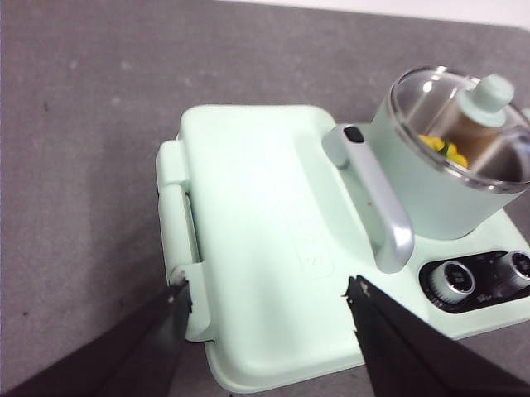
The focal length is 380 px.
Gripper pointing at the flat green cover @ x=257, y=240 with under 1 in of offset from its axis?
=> no
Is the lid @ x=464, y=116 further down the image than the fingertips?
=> No.
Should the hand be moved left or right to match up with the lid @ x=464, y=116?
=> That's right.
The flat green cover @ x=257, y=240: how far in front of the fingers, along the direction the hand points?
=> The flat green cover @ x=257, y=240: 6 in.
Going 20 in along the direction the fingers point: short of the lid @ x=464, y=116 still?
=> no
